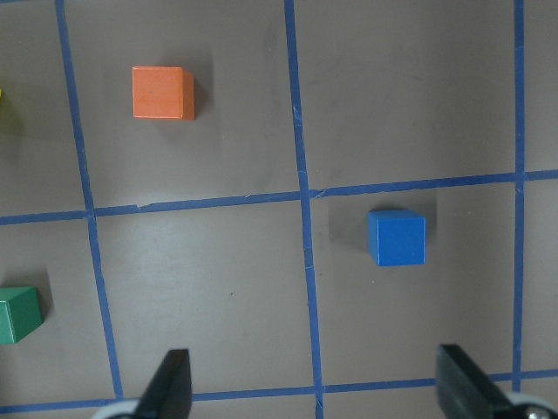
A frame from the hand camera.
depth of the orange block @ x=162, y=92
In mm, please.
393

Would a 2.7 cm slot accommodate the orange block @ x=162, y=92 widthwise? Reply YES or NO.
NO

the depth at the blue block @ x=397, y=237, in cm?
40.9

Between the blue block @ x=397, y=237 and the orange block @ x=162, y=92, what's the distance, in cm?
27.2

